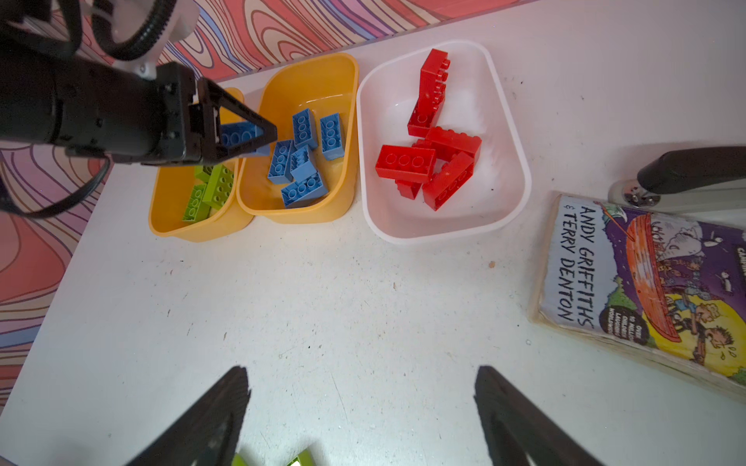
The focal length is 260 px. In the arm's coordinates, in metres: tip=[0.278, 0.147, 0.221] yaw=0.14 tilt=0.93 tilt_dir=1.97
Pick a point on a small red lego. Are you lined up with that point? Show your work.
Small red lego: at (408, 164)
Going straight down, the gripper lands at: (421, 362)
Error right in the image: about 0.011 m (as if seen from straight overhead; perspective puts the point's pixel left of the landing spot)
Error up in the image: about 0.192 m
Image right, in the arm's axes = (cos(yaw), sin(yaw)) = (cos(0.14), sin(0.14)) = (0.990, 0.140)
Image up, in the arm's axes = (-sin(yaw), cos(yaw)) = (-0.140, 0.990)
Move = error right * image right + error up * image up = 0.011 * (0.990, 0.140) + 0.192 * (-0.140, 0.990) = (-0.016, 0.192) m
New position = tip + move = (0.278, 0.147) + (-0.016, 0.192) = (0.262, 0.339) m
Length of the move = sqrt((-0.016)^2 + 0.192^2) = 0.193 m
Lined up (within 0.02 m)? 0.193 >= 0.02, so no
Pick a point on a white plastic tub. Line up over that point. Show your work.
White plastic tub: at (490, 199)
Going straight down, the gripper lands at: (421, 362)
Error right in the image: about 0.098 m
Error up in the image: about 0.163 m
Image right, in the arm's axes = (cos(yaw), sin(yaw)) = (cos(0.14), sin(0.14)) = (0.990, 0.140)
Image up, in the arm's axes = (-sin(yaw), cos(yaw)) = (-0.140, 0.990)
Move = error right * image right + error up * image up = 0.098 * (0.990, 0.140) + 0.163 * (-0.140, 0.990) = (0.074, 0.175) m
New position = tip + move = (0.278, 0.147) + (0.074, 0.175) = (0.352, 0.322) m
Length of the move = sqrt(0.074^2 + 0.175^2) = 0.190 m
Lined up already (within 0.02 m)? 0.190 >= 0.02, so no
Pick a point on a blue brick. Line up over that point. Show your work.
Blue brick: at (332, 136)
Going straight down, the gripper lands at: (421, 362)
Error right in the image: about -0.098 m
Error up in the image: about 0.286 m
Image right, in the arm's axes = (cos(yaw), sin(yaw)) = (cos(0.14), sin(0.14)) = (0.990, 0.140)
Image up, in the arm's axes = (-sin(yaw), cos(yaw)) = (-0.140, 0.990)
Move = error right * image right + error up * image up = -0.098 * (0.990, 0.140) + 0.286 * (-0.140, 0.990) = (-0.137, 0.269) m
New position = tip + move = (0.278, 0.147) + (-0.137, 0.269) = (0.141, 0.416) m
Length of the move = sqrt((-0.137)^2 + 0.269^2) = 0.302 m
Lined up already (within 0.02 m)? 0.302 >= 0.02, so no
